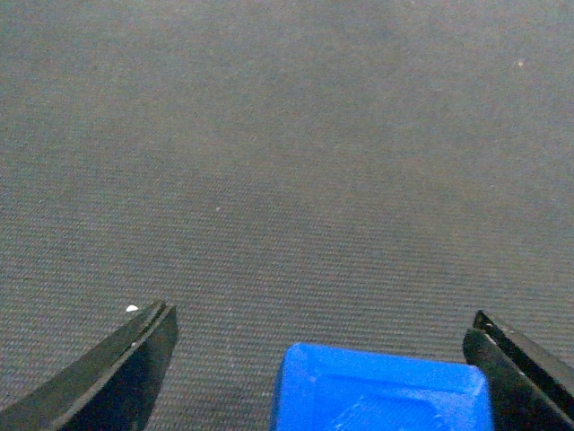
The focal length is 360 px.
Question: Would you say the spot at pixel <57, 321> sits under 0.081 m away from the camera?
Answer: no

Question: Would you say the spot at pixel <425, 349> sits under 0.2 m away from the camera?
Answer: yes

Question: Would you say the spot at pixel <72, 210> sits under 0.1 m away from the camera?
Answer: no

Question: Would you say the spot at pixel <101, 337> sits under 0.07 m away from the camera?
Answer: no

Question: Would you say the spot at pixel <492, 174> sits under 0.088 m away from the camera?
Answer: no

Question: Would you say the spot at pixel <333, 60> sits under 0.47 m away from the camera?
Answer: yes

